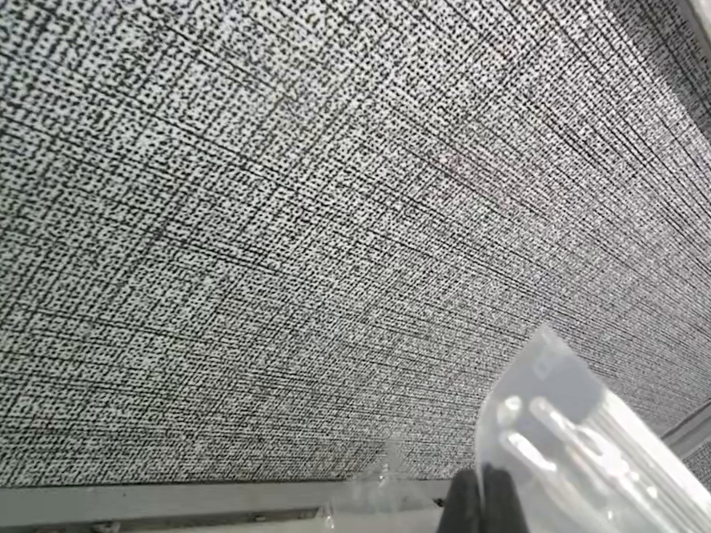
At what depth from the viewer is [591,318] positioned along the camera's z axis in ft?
1.680

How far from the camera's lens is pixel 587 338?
1.762 feet

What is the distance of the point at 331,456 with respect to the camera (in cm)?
52.2

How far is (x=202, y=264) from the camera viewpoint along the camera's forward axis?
337 millimetres

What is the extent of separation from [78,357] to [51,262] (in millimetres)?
71

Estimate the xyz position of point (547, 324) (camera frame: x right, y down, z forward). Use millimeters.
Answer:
(184, 52, 495)

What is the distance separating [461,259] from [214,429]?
0.216 m

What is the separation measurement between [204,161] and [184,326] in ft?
0.391

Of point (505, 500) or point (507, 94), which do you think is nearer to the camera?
point (505, 500)

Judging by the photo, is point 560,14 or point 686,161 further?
point 686,161

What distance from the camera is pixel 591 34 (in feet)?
0.899

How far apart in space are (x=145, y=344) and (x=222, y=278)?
0.204 feet

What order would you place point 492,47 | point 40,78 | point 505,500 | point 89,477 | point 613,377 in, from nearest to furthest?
point 505,500
point 40,78
point 492,47
point 89,477
point 613,377

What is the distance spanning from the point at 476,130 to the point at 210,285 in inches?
7.17

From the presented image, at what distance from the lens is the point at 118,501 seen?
0.416 metres

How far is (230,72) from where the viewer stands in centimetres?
25.5

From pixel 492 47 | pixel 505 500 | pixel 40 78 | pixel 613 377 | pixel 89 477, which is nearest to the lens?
pixel 505 500

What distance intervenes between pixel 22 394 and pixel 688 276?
21.55 inches

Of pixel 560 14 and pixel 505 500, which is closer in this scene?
pixel 505 500

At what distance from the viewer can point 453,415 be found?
1.823 ft

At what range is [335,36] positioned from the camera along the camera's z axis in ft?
0.824

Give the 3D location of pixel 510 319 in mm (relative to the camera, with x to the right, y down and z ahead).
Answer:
(142, 45, 474)

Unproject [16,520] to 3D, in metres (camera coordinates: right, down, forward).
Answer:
(-0.185, 0.131, 0.377)
